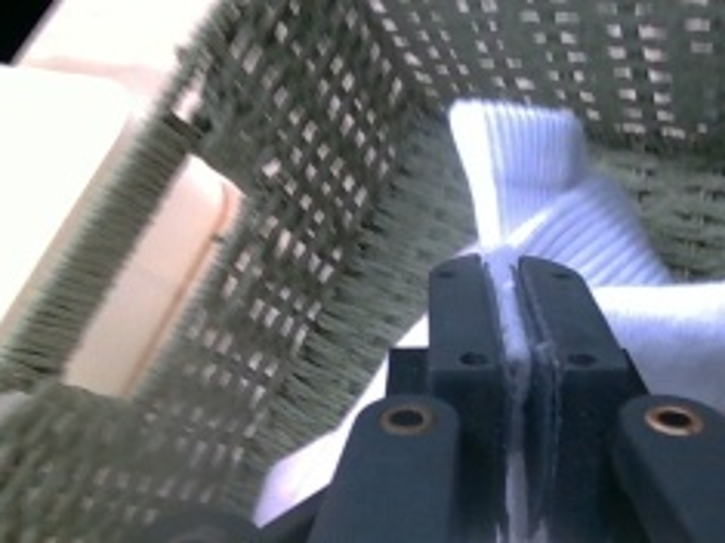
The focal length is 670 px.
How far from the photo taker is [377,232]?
0.290 meters

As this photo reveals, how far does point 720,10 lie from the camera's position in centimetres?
17.4

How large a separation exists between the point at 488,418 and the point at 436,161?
22.2 centimetres

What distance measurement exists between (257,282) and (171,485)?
7.9 centimetres

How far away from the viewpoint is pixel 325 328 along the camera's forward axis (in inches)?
11.11

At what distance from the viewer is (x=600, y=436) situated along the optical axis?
76mm

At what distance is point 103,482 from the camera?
22.5cm

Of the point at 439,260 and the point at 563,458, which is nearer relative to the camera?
the point at 563,458

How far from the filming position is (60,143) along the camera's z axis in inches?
16.38

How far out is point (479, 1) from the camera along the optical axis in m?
0.224

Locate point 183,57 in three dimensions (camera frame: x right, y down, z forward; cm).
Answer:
(-5.4, -6.5, 21.0)

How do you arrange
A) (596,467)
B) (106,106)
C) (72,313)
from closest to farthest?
(596,467) → (72,313) → (106,106)

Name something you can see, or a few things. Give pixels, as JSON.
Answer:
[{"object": "white sock", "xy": [590, 232]}]

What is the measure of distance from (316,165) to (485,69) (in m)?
0.076

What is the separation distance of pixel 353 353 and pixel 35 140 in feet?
0.898

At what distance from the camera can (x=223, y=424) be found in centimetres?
25.9

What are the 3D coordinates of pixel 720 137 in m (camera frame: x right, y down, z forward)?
(0.124, -0.047, 0.219)

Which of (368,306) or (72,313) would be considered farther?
(368,306)
